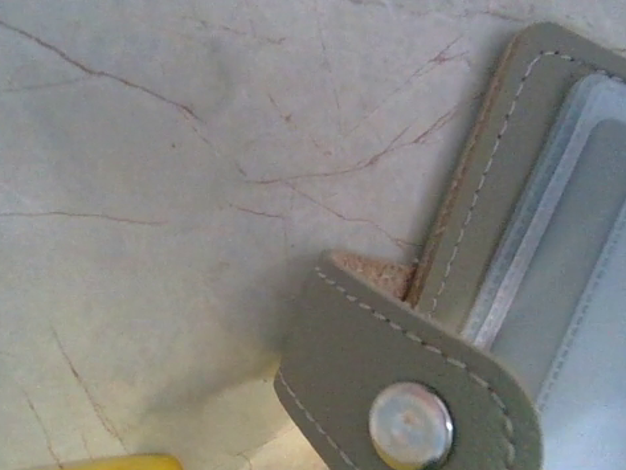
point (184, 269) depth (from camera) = 77 millimeters
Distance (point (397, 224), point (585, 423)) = 58 millimeters
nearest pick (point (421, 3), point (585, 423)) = point (421, 3)
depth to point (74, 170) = 70 millimeters
